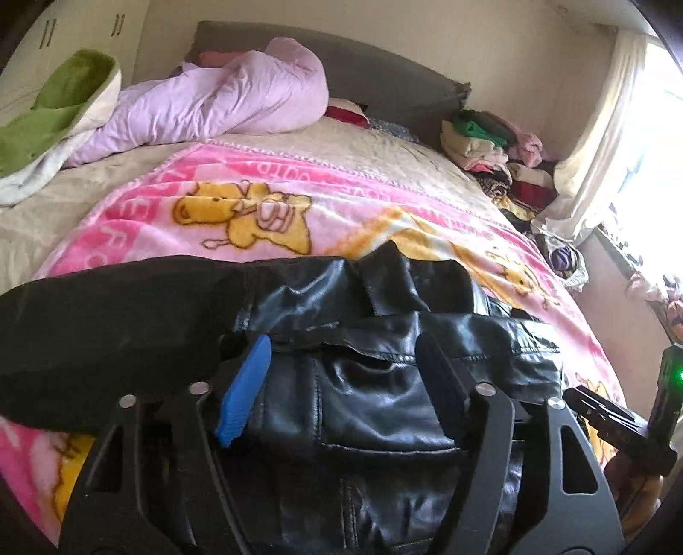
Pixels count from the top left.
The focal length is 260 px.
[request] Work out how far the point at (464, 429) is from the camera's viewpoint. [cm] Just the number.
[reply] 6.4
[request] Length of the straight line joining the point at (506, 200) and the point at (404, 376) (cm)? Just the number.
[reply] 165.5
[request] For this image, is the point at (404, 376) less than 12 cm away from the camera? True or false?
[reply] False.
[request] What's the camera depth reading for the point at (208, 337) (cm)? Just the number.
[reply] 16.9
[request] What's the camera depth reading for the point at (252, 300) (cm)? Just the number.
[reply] 20.1
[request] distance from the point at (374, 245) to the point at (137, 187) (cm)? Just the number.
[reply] 39.3
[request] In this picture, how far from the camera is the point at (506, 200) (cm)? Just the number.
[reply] 139.8
